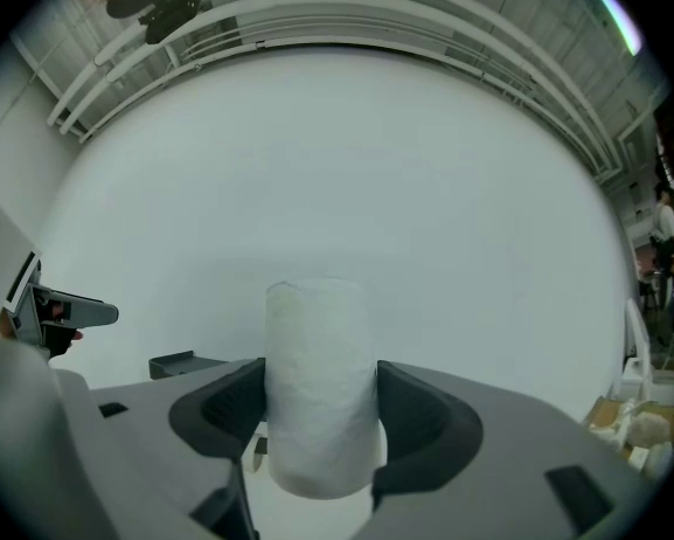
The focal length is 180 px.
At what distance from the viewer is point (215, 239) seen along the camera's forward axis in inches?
10.06

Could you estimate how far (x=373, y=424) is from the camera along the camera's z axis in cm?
7.6

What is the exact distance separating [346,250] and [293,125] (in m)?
0.323

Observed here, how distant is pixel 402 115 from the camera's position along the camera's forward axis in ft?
1.237

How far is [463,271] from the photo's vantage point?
0.903 feet

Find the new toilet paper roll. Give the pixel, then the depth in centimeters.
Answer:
(319, 371), 7.6 centimeters

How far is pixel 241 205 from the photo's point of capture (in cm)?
27.4

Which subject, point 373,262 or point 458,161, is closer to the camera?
point 373,262

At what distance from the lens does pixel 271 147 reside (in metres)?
0.308

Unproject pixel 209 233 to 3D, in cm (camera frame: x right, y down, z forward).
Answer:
(-21.6, -6.4, 25.7)

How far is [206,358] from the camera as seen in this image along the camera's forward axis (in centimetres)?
21.0

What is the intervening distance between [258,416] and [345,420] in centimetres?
4.4

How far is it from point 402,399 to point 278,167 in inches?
14.54

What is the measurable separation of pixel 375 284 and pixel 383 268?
0.029 meters

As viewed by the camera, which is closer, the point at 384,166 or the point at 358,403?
the point at 358,403

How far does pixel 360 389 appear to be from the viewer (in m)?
0.078

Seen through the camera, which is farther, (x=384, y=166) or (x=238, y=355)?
(x=384, y=166)

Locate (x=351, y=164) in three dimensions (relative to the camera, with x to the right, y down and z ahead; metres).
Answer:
(0.029, -0.205, 0.314)
